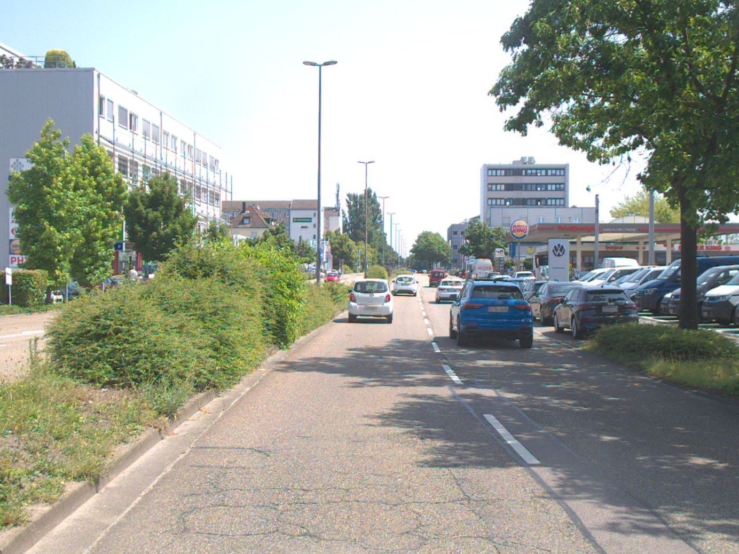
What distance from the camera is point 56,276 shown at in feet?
120

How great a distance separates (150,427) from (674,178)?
14.7 metres

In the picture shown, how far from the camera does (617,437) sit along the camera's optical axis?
9204mm

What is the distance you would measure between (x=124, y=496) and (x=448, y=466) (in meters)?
2.76

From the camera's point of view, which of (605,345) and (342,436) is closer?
(342,436)

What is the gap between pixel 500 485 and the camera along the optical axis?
682cm

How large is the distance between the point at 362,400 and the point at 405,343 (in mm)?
10554

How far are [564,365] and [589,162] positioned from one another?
9772mm

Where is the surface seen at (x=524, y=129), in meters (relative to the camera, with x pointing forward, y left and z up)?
(19.84, -3.54, 3.21)

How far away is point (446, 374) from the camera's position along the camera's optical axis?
15054mm

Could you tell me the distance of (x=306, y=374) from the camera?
1450cm

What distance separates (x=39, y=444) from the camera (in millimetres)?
6557

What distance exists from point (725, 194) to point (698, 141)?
3.89ft

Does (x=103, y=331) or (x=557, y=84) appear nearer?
(x=103, y=331)

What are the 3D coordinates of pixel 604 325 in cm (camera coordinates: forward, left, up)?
(2388, -649, -127)

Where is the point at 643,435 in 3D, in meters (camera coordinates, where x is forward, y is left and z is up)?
(9.31, -2.94, -1.63)

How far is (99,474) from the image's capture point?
6.15 metres

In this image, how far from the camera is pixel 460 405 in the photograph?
1134 cm

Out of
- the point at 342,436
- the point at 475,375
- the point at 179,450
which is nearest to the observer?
the point at 179,450

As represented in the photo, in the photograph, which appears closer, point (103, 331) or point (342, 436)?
point (342, 436)

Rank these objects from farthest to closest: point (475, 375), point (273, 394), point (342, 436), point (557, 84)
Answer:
point (557, 84) > point (475, 375) > point (273, 394) > point (342, 436)

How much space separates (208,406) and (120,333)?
1544mm

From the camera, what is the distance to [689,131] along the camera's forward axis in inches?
667
